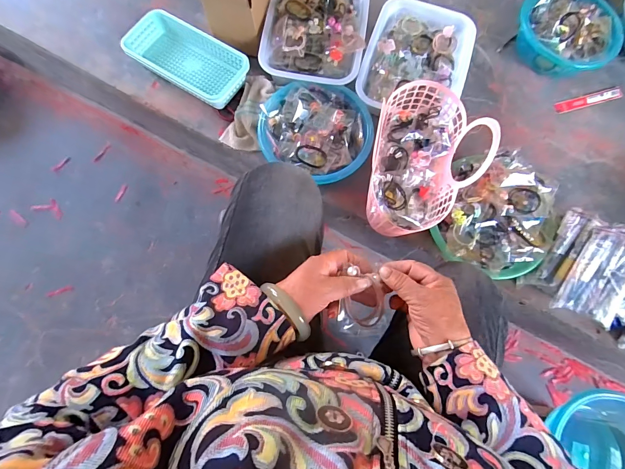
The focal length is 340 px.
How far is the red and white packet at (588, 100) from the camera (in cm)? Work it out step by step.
Edges: (554, 109), (621, 91)
Physical size ≈ 16.4 cm
Apparent size = √((621 - 554)² + (109 - 91)²) = 69 px
Depth = focal length × physical size / apparent size = 340 × 16.4 / 69 = 80.8 cm
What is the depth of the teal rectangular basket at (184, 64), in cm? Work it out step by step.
Edges: (134, 25), (241, 87)
Physical size ≈ 27.1 cm
Apparent size = √((241 - 134)² + (87 - 25)²) = 124 px
Depth = focal length × physical size / apparent size = 340 × 27.1 / 124 = 74.3 cm
